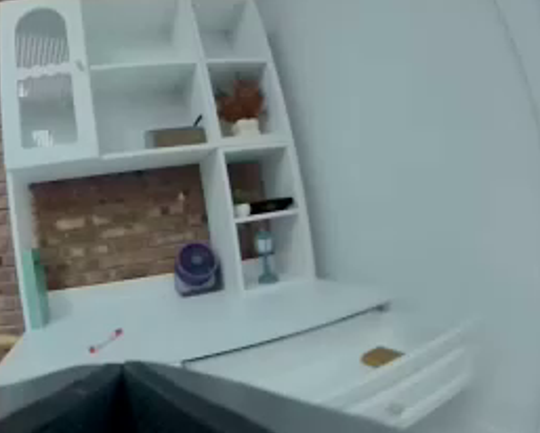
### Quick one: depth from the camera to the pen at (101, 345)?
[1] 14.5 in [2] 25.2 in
2

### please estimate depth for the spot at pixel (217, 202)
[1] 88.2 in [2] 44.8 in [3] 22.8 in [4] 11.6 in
2

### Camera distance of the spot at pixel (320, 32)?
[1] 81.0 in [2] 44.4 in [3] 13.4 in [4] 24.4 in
2

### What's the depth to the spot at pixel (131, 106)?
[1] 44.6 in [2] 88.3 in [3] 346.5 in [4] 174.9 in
1

